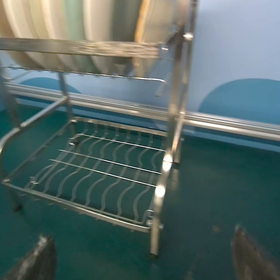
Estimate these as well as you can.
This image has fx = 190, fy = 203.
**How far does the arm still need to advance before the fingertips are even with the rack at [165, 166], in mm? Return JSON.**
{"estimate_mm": 188}

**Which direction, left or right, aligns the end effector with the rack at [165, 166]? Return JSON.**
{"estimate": "right"}

